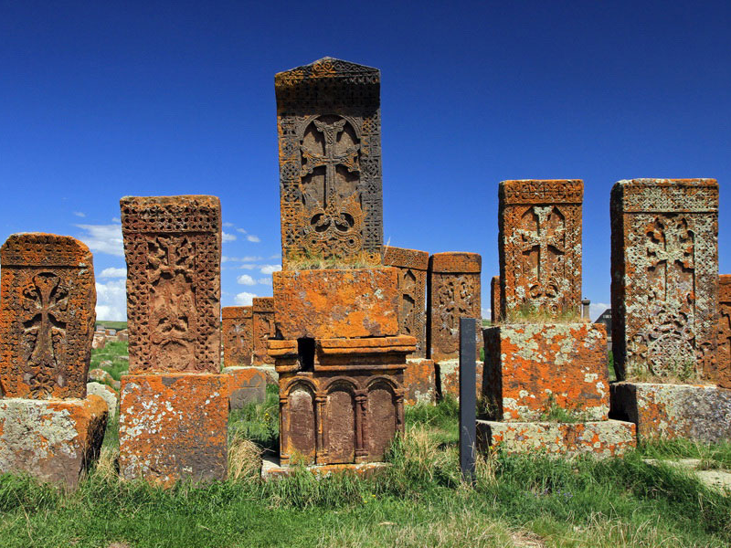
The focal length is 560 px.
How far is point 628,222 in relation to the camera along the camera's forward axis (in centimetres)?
520

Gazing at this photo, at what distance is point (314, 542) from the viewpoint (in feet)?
11.0

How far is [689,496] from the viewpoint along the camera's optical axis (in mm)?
3853

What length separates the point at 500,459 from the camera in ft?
14.4

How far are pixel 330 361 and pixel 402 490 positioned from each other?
114cm

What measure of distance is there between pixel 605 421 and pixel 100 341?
21458 millimetres

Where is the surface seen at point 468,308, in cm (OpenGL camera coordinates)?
(179, -60, -977)

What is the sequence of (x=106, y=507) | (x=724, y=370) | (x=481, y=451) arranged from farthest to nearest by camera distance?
(x=724, y=370), (x=481, y=451), (x=106, y=507)

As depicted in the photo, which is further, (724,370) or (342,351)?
(724,370)

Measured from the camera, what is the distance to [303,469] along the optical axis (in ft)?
14.3

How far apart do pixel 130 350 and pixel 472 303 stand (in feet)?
21.3

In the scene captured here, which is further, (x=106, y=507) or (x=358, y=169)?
(x=358, y=169)

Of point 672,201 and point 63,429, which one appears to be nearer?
point 63,429

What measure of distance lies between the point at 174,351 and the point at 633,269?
4131mm

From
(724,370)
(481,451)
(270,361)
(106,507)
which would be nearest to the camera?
(106,507)

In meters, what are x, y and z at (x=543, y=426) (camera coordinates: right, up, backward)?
(1.46, -1.25, -4.63)

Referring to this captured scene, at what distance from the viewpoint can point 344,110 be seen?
199 inches

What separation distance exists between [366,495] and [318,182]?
267 centimetres

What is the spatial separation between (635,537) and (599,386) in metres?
1.71

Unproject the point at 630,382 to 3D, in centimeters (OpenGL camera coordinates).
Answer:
(239, -98, -509)

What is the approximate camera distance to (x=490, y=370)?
5.03 m

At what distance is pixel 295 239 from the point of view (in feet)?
16.2

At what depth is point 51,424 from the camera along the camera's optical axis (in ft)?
14.3
